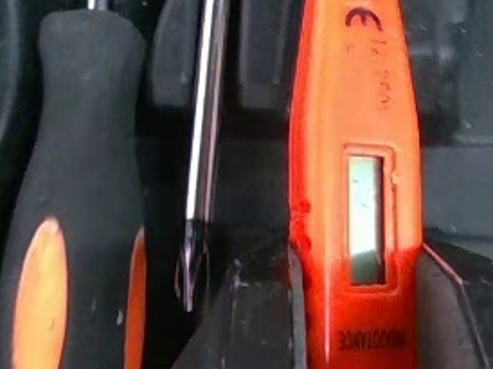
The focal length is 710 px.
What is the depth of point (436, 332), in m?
0.08
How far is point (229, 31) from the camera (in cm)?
12.8
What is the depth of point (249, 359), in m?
0.07
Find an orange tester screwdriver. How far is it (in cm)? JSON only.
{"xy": [355, 141], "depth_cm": 9.6}
